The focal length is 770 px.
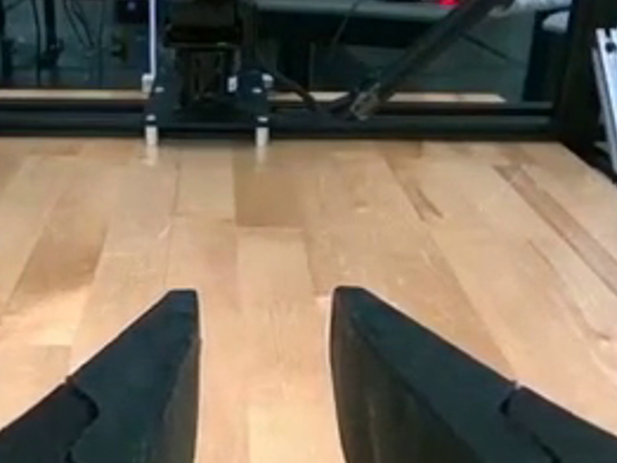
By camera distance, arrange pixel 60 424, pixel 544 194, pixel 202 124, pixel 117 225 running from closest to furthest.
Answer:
pixel 60 424
pixel 117 225
pixel 544 194
pixel 202 124

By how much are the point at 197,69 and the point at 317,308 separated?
1.134ft

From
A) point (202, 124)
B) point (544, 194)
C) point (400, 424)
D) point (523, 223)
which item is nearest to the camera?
point (400, 424)

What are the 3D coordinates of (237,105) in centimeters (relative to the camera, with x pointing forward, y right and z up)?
(74.3, -7.1, 12.4)

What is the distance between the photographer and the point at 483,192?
64.9cm

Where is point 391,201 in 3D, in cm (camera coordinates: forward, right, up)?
(62.1, 6.3, 2.4)

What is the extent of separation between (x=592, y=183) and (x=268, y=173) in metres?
0.275

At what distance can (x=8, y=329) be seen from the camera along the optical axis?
0.416 metres

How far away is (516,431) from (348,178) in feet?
1.947

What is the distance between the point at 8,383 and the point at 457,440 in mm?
349

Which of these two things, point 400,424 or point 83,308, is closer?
point 400,424

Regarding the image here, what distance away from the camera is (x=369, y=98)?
76.1cm

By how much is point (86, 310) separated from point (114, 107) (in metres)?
0.368

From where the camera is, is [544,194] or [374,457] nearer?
[374,457]

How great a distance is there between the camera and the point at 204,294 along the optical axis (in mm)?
467

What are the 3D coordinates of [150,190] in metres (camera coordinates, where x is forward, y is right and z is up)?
(0.611, -0.130, 0.034)

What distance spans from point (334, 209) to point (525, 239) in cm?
13.8

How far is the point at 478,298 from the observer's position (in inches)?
19.24

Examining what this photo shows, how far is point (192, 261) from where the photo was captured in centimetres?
50.4

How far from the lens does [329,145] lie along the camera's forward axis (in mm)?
737

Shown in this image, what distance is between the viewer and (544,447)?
0.067 meters

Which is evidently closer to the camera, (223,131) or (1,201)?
(1,201)

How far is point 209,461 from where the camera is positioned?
0.338 meters
